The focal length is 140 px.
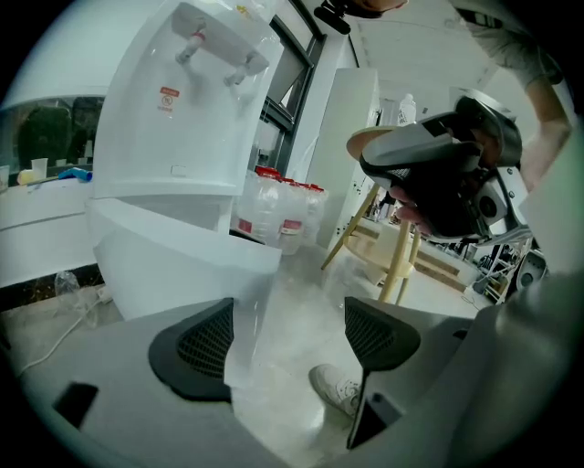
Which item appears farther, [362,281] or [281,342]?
[362,281]

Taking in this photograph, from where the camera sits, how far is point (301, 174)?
1228 millimetres

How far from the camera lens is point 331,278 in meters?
0.814

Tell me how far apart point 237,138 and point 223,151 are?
0.150 ft

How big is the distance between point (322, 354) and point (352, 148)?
2.762ft

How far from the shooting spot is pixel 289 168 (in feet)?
4.409

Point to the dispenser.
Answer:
[182,110]

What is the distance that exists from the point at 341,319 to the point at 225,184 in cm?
65.4

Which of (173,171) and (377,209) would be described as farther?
(377,209)

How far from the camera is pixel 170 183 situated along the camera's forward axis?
17.9 centimetres

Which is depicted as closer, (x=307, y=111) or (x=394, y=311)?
(x=394, y=311)

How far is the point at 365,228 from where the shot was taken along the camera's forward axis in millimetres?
1937

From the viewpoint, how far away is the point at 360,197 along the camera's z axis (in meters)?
1.820

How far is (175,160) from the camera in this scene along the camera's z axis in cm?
19.0

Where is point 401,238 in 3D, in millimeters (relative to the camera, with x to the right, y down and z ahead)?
(372, 21, 401)

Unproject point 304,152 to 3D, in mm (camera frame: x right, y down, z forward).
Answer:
(114, -761, 1206)

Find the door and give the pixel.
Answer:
(182, 260)

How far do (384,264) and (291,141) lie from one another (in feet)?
4.489

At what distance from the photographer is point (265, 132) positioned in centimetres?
117.1
